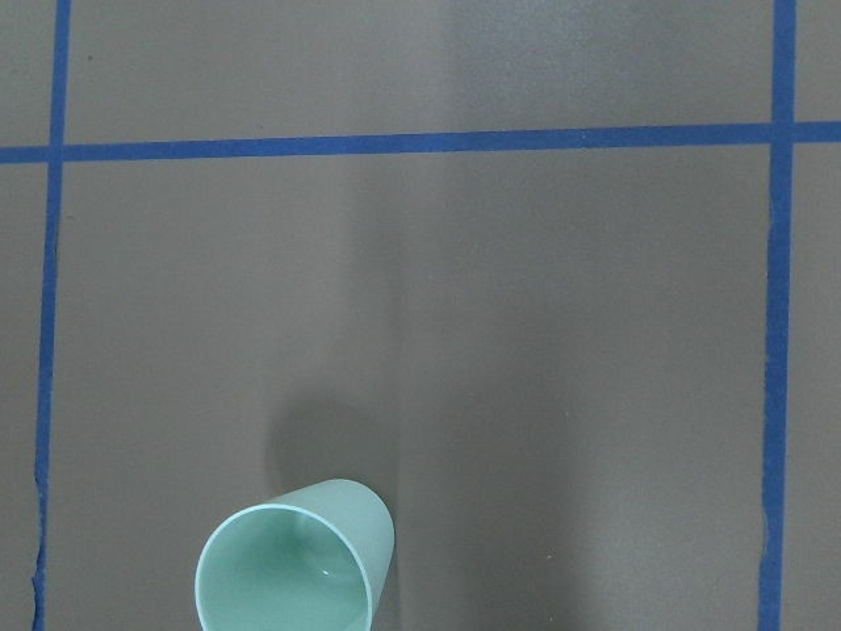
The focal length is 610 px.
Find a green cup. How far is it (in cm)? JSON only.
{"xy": [298, 561], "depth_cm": 32.6}
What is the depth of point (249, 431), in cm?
34.3
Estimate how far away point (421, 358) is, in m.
0.33
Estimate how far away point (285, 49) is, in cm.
34.3
